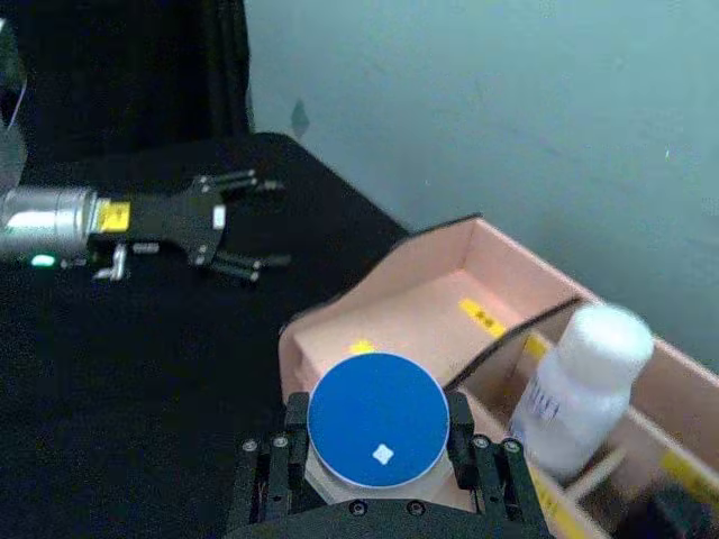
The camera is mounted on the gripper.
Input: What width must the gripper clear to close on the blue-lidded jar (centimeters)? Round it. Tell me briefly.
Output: Around 5 centimetres across.
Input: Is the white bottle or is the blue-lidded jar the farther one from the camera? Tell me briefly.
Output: The white bottle, I'd say.
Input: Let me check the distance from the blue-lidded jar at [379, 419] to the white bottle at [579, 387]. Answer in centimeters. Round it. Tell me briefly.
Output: Straight line: 11 centimetres.
